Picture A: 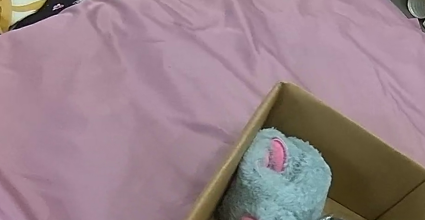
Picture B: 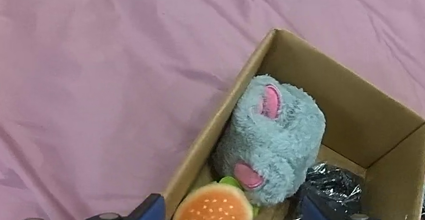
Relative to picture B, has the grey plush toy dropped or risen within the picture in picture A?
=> Dropped
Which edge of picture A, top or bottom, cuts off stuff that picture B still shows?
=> Bottom
